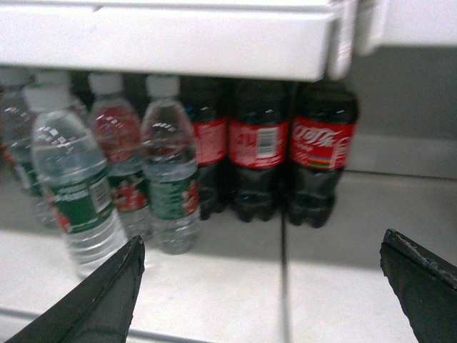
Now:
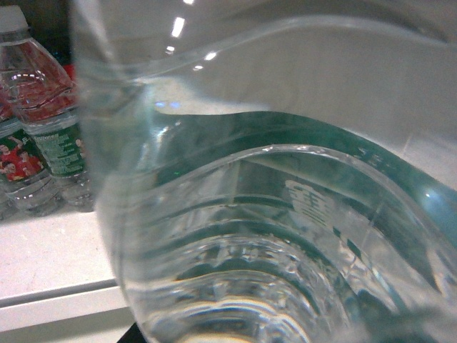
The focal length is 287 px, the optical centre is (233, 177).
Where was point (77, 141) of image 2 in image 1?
[183, 192]
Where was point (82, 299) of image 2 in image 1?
out of view
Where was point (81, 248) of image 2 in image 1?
[155, 292]
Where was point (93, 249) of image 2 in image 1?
[166, 298]
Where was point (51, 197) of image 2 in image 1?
[142, 231]
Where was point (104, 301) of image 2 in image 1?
out of view
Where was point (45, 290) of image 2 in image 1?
hidden
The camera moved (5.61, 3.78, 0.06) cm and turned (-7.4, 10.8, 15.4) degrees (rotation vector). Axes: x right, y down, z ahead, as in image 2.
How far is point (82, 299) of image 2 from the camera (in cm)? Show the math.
Match in image 1: out of view, so can't triangulate
Depth by eye: about 28.8 cm
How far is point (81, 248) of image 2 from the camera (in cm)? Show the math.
Match in image 1: (155, 292)
Lens distortion: small
Without the rotation = (155, 292) rotated by (7.4, -10.8, -15.4) degrees = (129, 280)
Disparity in x = 129 - 81 = 48 px
Pixels from centre = 129 - 233 = -104 px
Depth = (focal length * move right - pixels from centre * move ahead) / disparity = (287 * 5.61 - (-104) * 0.06) / 48 = (1610.07 - (-6.24)) / 48 = 1616.31 / 48 = 33.7 cm
